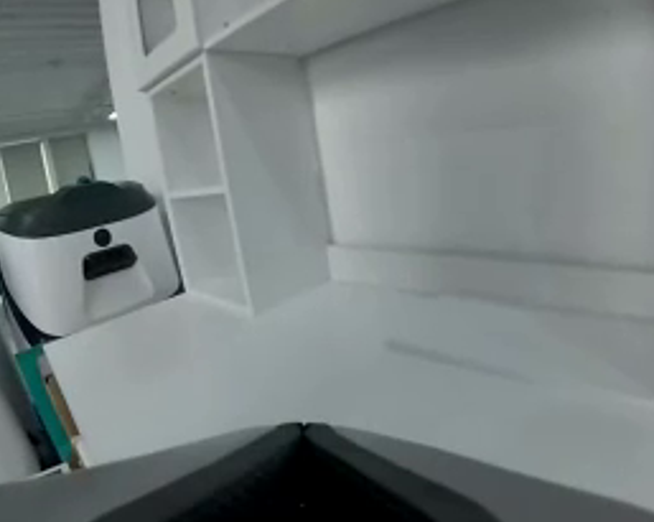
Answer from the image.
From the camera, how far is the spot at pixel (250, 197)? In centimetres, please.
It's 72.0 cm away.

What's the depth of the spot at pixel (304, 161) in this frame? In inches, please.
31.9 in.

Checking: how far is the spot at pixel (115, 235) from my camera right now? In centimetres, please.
Maybe 107.7 cm.

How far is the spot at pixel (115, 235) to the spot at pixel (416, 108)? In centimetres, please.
Approximately 93.2 cm.

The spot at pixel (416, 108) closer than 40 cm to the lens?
no

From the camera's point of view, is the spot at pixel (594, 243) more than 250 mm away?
yes

